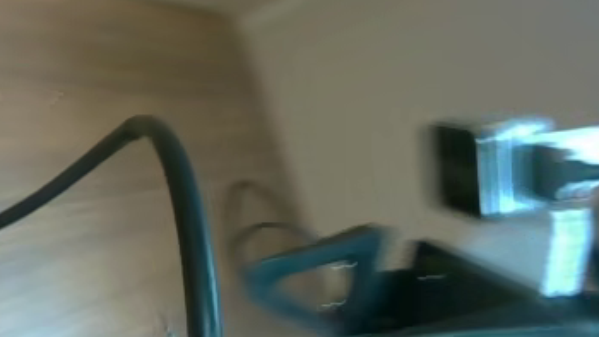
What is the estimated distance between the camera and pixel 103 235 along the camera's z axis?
1.727 ft

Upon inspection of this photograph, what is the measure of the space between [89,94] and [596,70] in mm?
641

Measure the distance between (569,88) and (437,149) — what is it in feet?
2.068

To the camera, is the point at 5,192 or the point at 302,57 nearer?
the point at 5,192

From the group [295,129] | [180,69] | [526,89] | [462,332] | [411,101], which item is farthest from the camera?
[295,129]

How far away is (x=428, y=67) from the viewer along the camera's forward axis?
0.864 metres

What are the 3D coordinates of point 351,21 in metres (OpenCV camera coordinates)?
(0.076, -0.226, 0.895)

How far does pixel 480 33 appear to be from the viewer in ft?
2.738

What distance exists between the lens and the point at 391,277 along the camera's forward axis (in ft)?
0.950

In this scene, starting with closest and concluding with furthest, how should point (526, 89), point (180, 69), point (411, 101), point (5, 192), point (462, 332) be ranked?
point (462, 332) < point (5, 192) < point (180, 69) < point (526, 89) < point (411, 101)

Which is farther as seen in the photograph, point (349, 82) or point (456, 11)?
point (349, 82)

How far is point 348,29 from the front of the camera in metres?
0.899

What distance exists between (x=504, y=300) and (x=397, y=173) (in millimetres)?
688

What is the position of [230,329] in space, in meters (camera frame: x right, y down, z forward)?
(-0.085, 0.196, 0.662)

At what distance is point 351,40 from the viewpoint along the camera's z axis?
898 millimetres

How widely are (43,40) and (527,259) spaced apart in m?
0.486

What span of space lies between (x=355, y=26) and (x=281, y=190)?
0.278m

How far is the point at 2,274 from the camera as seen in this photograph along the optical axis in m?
0.412

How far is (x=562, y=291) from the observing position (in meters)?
0.232

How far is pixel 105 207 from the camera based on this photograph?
21.28 inches

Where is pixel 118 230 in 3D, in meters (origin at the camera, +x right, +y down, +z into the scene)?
(-0.185, 0.063, 0.546)

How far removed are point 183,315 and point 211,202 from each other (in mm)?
166

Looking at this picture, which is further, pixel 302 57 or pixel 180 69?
pixel 302 57
